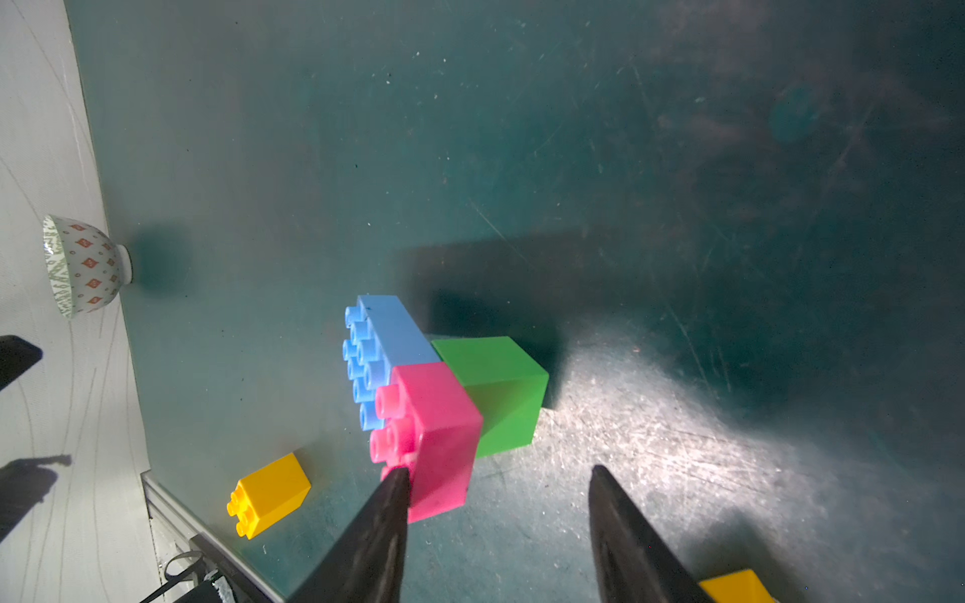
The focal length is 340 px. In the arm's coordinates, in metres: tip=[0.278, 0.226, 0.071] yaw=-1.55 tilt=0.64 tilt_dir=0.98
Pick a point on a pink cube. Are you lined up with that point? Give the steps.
Pink cube: at (427, 440)
Going straight down, the gripper lands at: (567, 406)
Offset right in the picture: about -0.012 m
Offset up in the picture: about 0.016 m, ignoring height (the point only appears below the landing spot because of the viewpoint)
Picture right, in the arm's axes = (cos(yaw), sin(yaw)) = (cos(-1.55), sin(-1.55)) = (0.021, -1.000)
Picture up, in the arm's axes = (-sin(yaw), cos(yaw)) = (1.000, 0.021)
Move = offset right * picture right + offset up * picture up = -0.012 * (0.021, -1.000) + 0.016 * (1.000, 0.021) = (0.016, 0.012) m
Goal = tip + move = (0.278, 0.226) + (0.016, 0.012) = (0.294, 0.238) m
Length of the move = sqrt(0.016^2 + 0.012^2) = 0.02000 m
Lined up (within 0.02 m)? 0.02000 >= 0.02, so no
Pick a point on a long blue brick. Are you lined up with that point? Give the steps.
Long blue brick: at (387, 342)
Going straight down, the gripper lands at: (567, 406)
Offset right in the picture: about -0.046 m
Offset up in the picture: about 0.033 m
Picture right, in the arm's axes = (cos(yaw), sin(yaw)) = (cos(-1.55), sin(-1.55)) = (0.021, -1.000)
Picture up, in the arm's axes = (-sin(yaw), cos(yaw)) = (1.000, 0.021)
Move = offset right * picture right + offset up * picture up = -0.046 * (0.021, -1.000) + 0.033 * (1.000, 0.021) = (0.032, 0.047) m
Goal = tip + move = (0.278, 0.226) + (0.032, 0.047) = (0.310, 0.273) m
Length of the move = sqrt(0.032^2 + 0.047^2) = 0.057 m
Lined up (within 0.02 m)? 0.057 >= 0.02, so no
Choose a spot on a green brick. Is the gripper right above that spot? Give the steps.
Green brick: at (504, 380)
Going straight down, the gripper lands at: (567, 406)
Offset right in the picture: about -0.014 m
Offset up in the picture: about 0.018 m
Picture right, in the arm's axes = (cos(yaw), sin(yaw)) = (cos(-1.55), sin(-1.55)) = (0.021, -1.000)
Picture up, in the arm's axes = (-sin(yaw), cos(yaw)) = (1.000, 0.021)
Move = offset right * picture right + offset up * picture up = -0.014 * (0.021, -1.000) + 0.018 * (1.000, 0.021) = (0.018, 0.014) m
Goal = tip + move = (0.278, 0.226) + (0.018, 0.014) = (0.296, 0.240) m
Length of the move = sqrt(0.018^2 + 0.014^2) = 0.023 m
Lined up (within 0.02 m)? 0.023 >= 0.02, so no
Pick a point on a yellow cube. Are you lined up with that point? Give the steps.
Yellow cube: at (269, 493)
Going straight down, the gripper lands at: (567, 406)
Offset right in the picture: about -0.223 m
Offset up in the picture: about -0.106 m
Picture right, in the arm's axes = (cos(yaw), sin(yaw)) = (cos(-1.55), sin(-1.55)) = (0.021, -1.000)
Picture up, in the arm's axes = (-sin(yaw), cos(yaw)) = (1.000, 0.021)
Move = offset right * picture right + offset up * picture up = -0.223 * (0.021, -1.000) + (-0.106) * (1.000, 0.021) = (-0.111, 0.221) m
Goal = tip + move = (0.278, 0.226) + (-0.111, 0.221) = (0.167, 0.447) m
Length of the move = sqrt((-0.111)^2 + 0.221^2) = 0.247 m
Lined up (within 0.02 m)? 0.247 >= 0.02, so no
